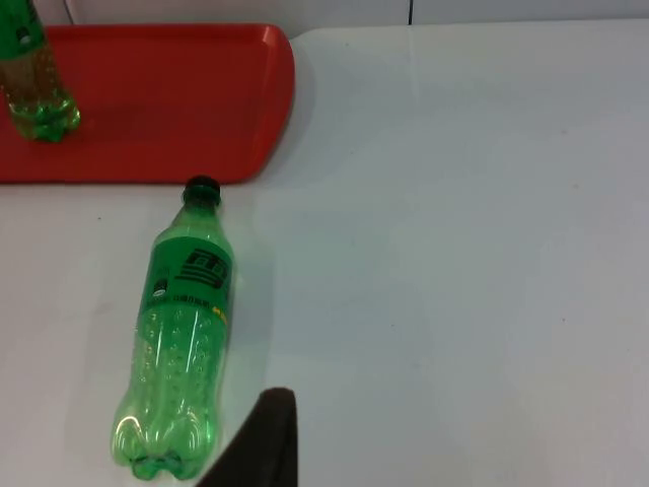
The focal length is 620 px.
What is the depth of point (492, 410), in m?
0.422
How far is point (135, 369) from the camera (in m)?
0.402
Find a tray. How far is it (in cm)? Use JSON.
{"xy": [181, 101], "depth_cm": 64.8}
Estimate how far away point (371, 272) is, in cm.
50.2
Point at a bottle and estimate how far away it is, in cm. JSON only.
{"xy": [165, 428], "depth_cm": 37.7}
